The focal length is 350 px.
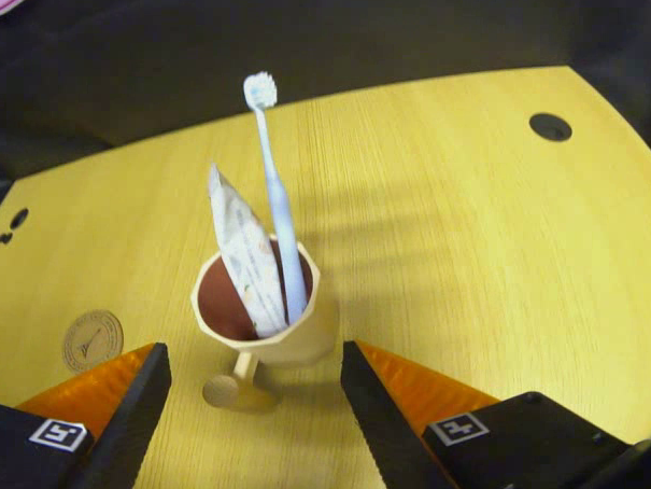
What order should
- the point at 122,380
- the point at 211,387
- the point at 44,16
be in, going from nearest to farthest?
1. the point at 122,380
2. the point at 211,387
3. the point at 44,16

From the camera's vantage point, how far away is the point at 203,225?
0.362 m

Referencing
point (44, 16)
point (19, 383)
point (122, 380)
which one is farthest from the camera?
point (19, 383)

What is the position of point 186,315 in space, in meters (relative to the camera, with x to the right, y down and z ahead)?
(-0.126, 0.079, 0.302)

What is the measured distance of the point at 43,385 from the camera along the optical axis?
10.62 inches

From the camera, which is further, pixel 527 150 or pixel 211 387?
pixel 527 150

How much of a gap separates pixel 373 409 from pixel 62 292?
1.371ft

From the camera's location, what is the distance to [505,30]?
1.025ft

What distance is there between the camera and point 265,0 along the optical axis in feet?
0.859

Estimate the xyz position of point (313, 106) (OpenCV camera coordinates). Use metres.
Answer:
(-0.010, -0.212, 0.438)

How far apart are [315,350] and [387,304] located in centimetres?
7.5

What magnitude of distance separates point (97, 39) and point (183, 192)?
24.4 centimetres

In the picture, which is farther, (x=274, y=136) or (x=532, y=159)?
(x=274, y=136)

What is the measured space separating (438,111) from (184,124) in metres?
0.358

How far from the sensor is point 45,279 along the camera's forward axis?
36.3 centimetres

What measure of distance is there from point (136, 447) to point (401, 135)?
1.281ft

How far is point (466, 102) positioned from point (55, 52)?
51.6cm

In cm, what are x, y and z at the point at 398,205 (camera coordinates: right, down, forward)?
(7.1, -4.0, 32.3)

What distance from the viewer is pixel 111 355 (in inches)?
11.26

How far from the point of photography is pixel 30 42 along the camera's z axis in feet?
0.725

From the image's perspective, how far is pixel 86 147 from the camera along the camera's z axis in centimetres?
45.1

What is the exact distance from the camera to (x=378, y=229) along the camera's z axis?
31.3cm

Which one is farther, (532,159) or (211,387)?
(532,159)
